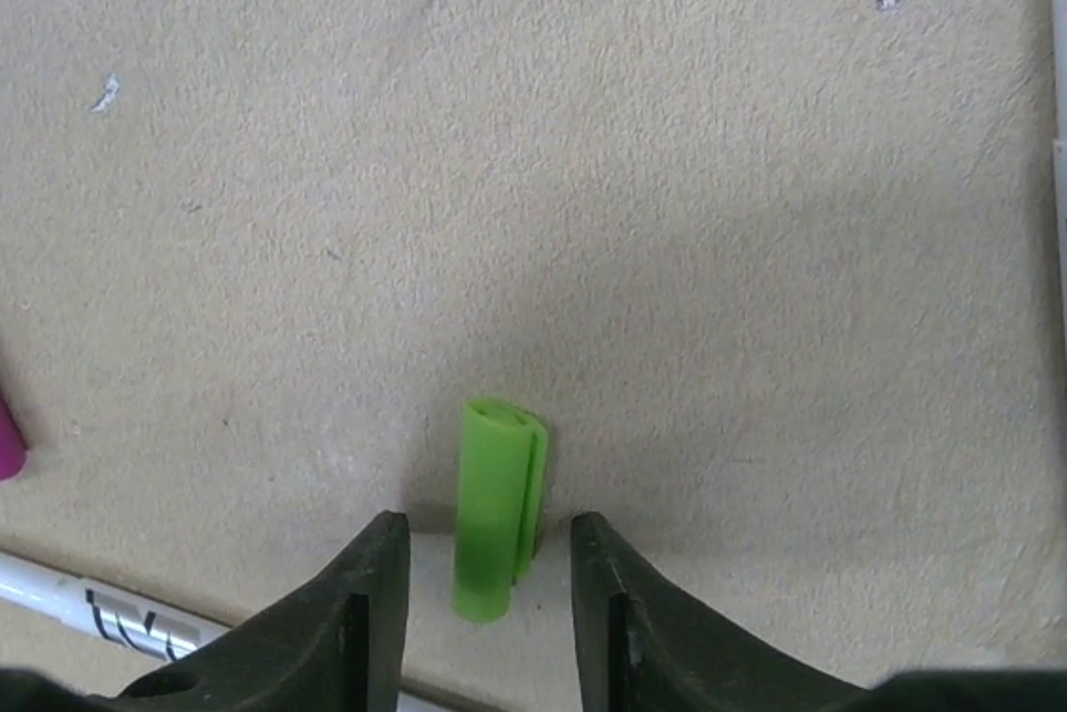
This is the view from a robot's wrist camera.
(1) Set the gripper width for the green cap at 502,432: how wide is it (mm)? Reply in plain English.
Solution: Measured across, the green cap at 502,432 comes to 14 mm.
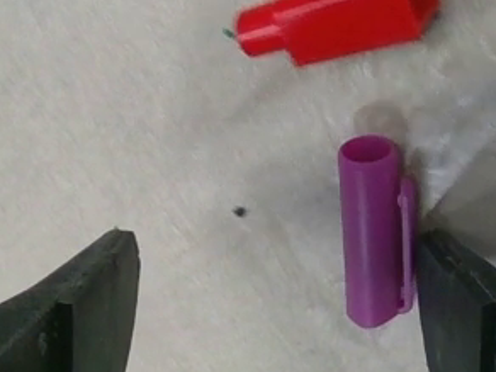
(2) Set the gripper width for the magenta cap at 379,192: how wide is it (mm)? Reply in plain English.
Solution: Measured across, the magenta cap at 379,192 comes to 14 mm.
